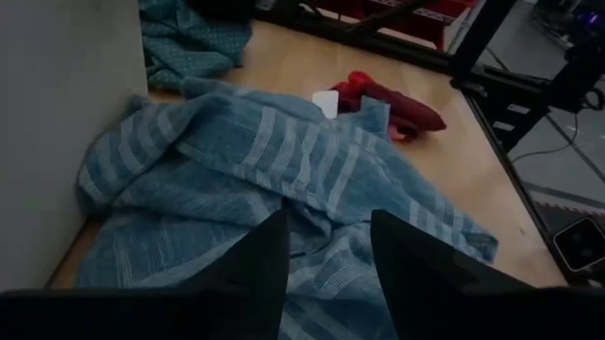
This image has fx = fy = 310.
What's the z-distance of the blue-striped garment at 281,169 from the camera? 0.171 metres
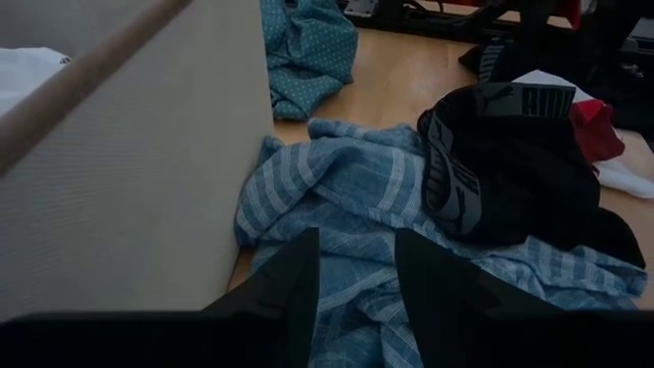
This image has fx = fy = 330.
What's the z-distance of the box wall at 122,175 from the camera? 0.120 metres
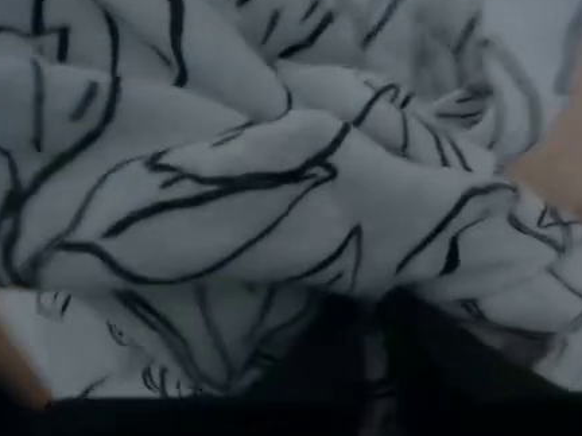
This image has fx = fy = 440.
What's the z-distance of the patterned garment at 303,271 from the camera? 0.088 metres
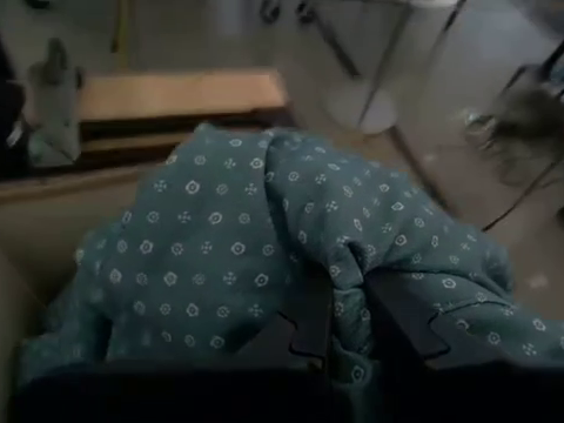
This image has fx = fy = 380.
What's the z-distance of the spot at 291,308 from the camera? 0.075 metres
